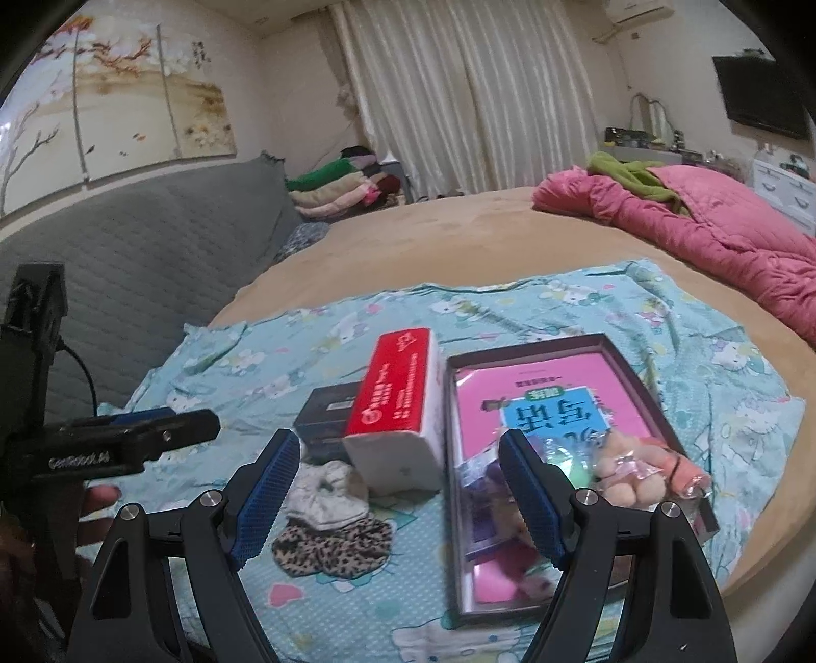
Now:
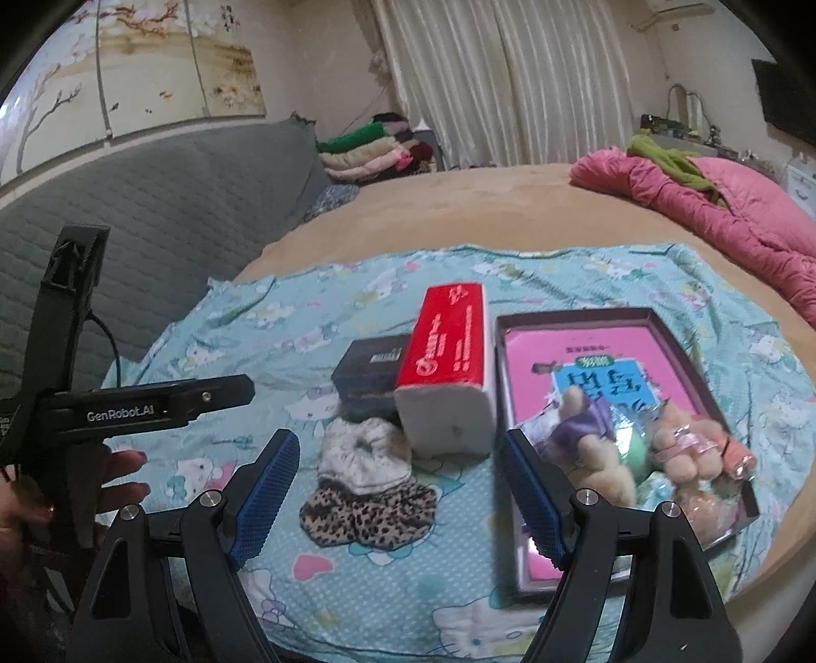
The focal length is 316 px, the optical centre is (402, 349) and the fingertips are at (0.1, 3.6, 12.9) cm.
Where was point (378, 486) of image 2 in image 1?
[338, 523]
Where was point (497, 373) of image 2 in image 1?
[445, 413]
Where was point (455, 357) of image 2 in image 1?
[397, 405]
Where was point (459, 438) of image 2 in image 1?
[409, 477]
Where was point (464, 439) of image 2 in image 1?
[414, 478]
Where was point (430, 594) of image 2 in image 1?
[388, 617]
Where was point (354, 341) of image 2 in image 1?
[315, 389]
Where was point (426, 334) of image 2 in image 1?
[373, 384]
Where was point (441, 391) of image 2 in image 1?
[384, 438]
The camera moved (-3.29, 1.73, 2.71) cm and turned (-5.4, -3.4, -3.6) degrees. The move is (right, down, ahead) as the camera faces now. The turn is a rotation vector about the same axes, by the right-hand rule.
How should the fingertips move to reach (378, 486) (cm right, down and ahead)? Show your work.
Match in image 1: (338, 523)
Lens distortion: too large to triangulate
Depth: about 24.0 cm
Right of the camera: about -1.9 cm
Down from the camera: about 11.2 cm
Offset = (right, down, depth) - fingertips = (-1.9, 11.2, 24.0) - (0.1, 3.6, 12.9) = (-2.0, 7.6, 11.1) cm
Between the fingers? no
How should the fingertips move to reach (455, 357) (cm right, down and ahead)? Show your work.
Match in image 1: (397, 405)
Lens distortion: small
Corrected for the turn = (397, 405) rotated by (5.4, 3.4, 3.6) degrees = (413, 375)
Parallax in x = 413 - 455 = -42 px
Pixels from centre = 413 - 402 = 11 px
Depth = (focal length * move right - pixels from centre * move ahead) / parallax = (316 * (-3.29) - 11 * 2.71) / (-42) = (-1039.64 - 29.81) / (-42) = -1069.45 / (-42) = 25.5 cm
Right of the camera = (x - centre x) * depth / focal length = (455 - 402) * 25.5 / 316 = 4.3 cm
Down from the camera = (y - centre y) * depth / focal length = (357 - 349) * 25.5 / 316 = 0.6 cm
Offset = (right, down, depth) - fingertips = (4.3, 0.6, 25.5) - (0.1, 3.6, 12.9) = (4.2, -3.0, 12.6) cm
Between the fingers? no
